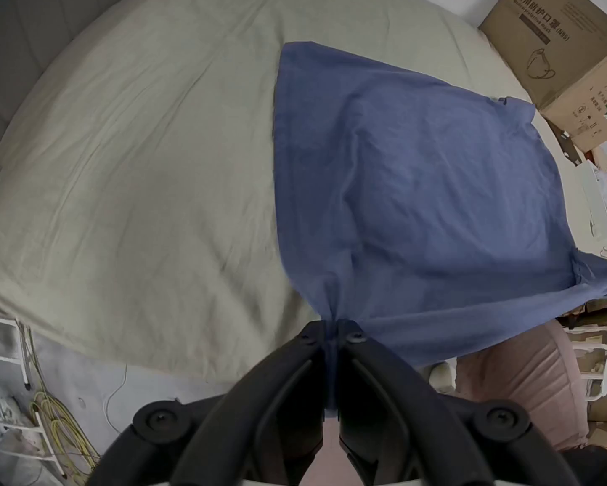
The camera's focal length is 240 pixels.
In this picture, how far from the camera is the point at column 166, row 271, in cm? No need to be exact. roughly 21 centimeters
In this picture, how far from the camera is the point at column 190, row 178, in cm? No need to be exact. roughly 23 centimeters
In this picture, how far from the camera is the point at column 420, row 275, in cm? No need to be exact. roughly 24 centimeters
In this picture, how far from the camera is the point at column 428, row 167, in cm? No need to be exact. roughly 27 centimeters
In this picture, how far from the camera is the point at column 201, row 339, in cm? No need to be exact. roughly 20 centimeters
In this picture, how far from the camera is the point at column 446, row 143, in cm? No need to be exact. roughly 28 centimeters
